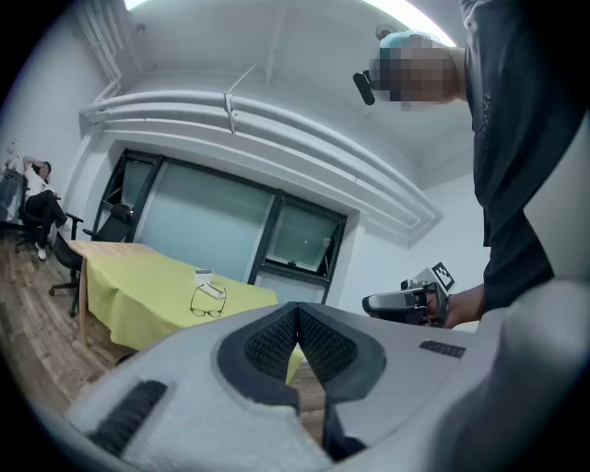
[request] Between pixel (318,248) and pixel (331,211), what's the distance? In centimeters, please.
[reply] 54.3 centimeters.
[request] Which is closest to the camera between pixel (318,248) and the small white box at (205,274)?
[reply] The small white box at (205,274).
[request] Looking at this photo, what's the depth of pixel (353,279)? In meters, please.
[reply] 1.488 meters.
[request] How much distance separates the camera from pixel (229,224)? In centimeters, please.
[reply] 153.2 centimeters.
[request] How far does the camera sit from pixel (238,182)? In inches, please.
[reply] 61.2 inches.
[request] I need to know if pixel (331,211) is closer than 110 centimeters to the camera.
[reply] No.
